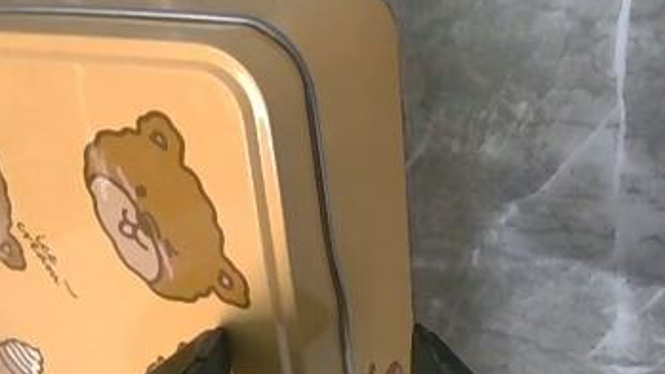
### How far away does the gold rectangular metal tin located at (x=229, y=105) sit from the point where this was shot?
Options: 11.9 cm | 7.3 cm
11.9 cm

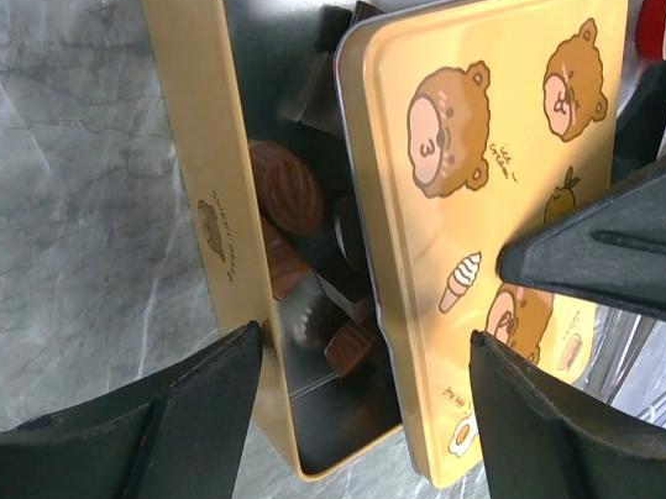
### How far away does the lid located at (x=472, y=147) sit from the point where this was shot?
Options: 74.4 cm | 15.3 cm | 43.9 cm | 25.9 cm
15.3 cm

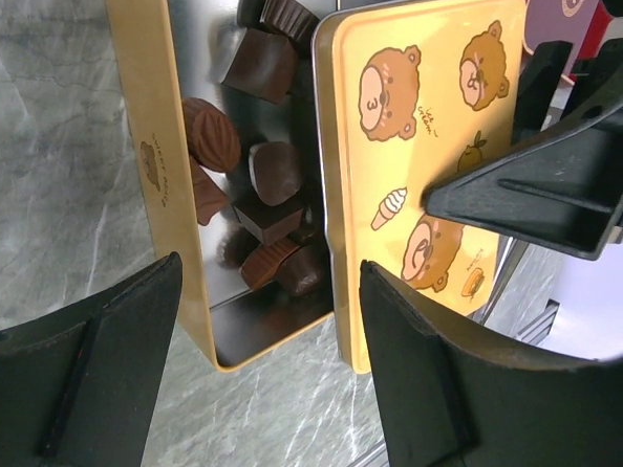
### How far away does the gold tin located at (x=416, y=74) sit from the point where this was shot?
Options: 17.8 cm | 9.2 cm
17.8 cm

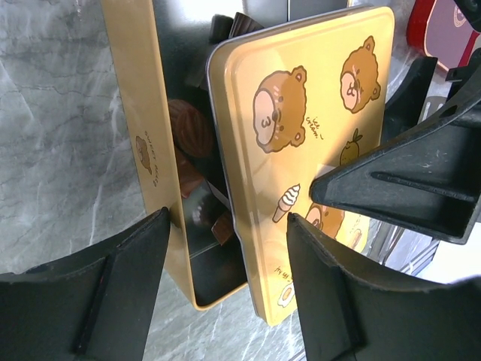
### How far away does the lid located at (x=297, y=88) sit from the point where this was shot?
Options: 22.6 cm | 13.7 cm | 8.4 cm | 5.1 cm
13.7 cm

